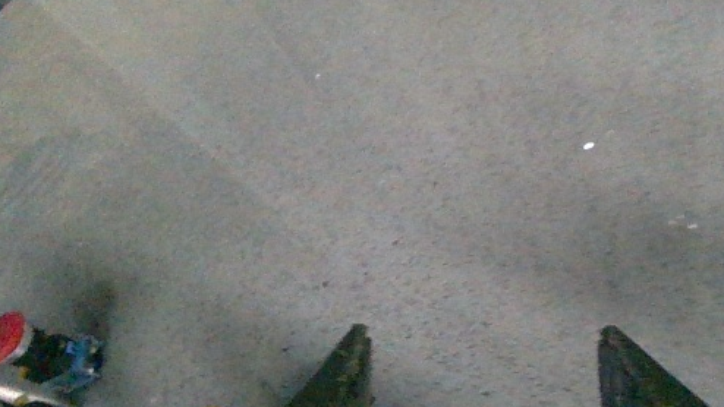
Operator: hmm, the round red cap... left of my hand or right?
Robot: left
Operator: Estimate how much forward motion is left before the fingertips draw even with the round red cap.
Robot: 213 mm
